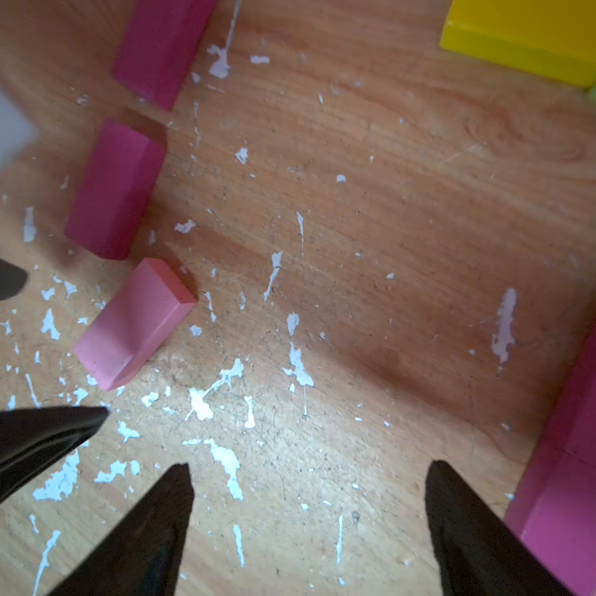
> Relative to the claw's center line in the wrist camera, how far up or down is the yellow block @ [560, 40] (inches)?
up 4.3
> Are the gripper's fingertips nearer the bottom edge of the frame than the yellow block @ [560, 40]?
Yes.
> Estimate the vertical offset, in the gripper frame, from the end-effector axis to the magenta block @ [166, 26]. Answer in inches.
up 4.8
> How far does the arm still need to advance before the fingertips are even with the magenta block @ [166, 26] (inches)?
5.2
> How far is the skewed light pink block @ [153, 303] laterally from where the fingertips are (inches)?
left 3.1
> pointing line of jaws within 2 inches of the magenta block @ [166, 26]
No.
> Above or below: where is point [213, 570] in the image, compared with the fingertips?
Below.
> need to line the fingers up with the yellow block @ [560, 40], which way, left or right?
right
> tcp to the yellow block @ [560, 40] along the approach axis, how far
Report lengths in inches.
3.3
